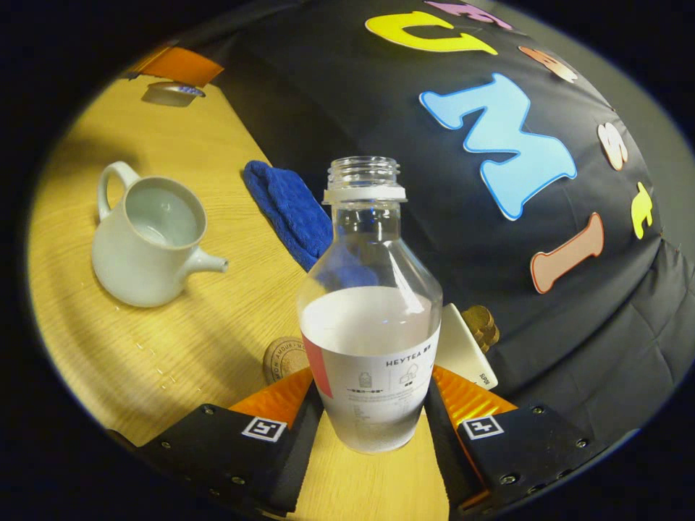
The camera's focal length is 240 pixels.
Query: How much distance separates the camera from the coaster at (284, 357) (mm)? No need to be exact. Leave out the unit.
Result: 188
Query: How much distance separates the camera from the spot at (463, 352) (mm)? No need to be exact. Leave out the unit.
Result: 249
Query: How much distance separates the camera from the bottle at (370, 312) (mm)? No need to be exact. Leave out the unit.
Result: 76
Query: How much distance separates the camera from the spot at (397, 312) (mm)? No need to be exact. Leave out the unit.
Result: 76
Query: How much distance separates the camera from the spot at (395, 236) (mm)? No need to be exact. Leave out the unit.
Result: 87
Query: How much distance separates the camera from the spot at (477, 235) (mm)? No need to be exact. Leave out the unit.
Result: 390
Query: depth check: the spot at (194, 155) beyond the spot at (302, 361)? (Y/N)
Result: Y
